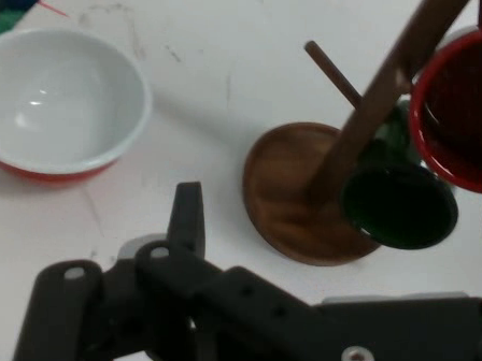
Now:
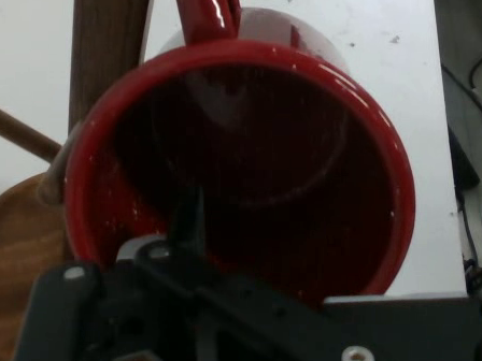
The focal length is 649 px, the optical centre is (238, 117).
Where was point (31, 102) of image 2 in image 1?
[286, 80]
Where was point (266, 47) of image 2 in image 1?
out of view
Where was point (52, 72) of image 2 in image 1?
[300, 63]
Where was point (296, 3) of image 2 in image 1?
hidden
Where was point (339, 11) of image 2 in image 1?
out of view
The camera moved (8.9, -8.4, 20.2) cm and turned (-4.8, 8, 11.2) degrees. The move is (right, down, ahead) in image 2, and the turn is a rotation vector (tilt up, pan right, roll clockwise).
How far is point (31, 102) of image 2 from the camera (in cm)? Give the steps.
In image 1: (286, 80)
Lens distortion: small
Corrected for the turn = (286, 80) rotated by (4.8, -8, -11.2) degrees = (182, 25)
Parallax in x = 182 - 31 = 151 px
Pixels from centre = 182 - 238 = -56 px
Depth = (focal length * move right - pixels from centre * move ahead) / parallax = (649 * 8.9 - (-56) * 20.2) / 151 = (5776.1 - (-1131.2)) / 151 = 6907.3 / 151 = 45.7 cm
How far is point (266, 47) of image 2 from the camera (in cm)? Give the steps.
In image 1: out of view, so can't triangulate
Estimated depth: about 16.9 cm
